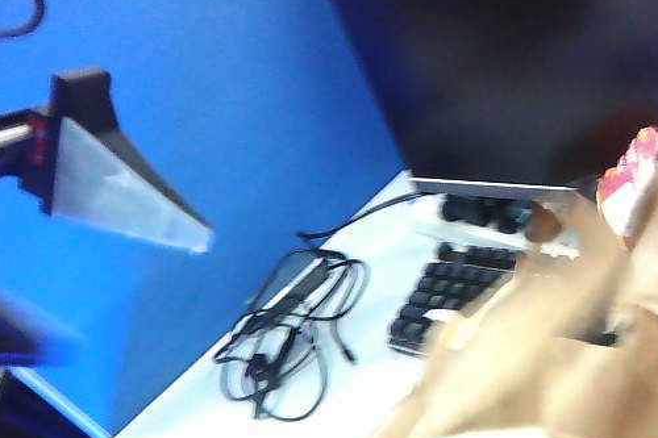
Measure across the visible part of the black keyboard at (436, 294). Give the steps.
Actual size ≈ 14.3 cm
Edge pixels: (388, 339), (488, 247)
Size in pixels = √((488 - 388)² + (339 - 247)²) = 136 px
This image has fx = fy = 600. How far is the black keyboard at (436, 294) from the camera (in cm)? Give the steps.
Depth = focal length × actual size / size in pixels = 600 × 14.3 / 136 = 63.1 cm
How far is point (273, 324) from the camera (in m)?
0.750
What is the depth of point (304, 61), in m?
0.749
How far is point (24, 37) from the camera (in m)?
0.555
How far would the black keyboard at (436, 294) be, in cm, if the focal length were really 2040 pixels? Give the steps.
Depth = focal length × actual size / size in pixels = 2040 × 14.3 / 136 = 214.5 cm
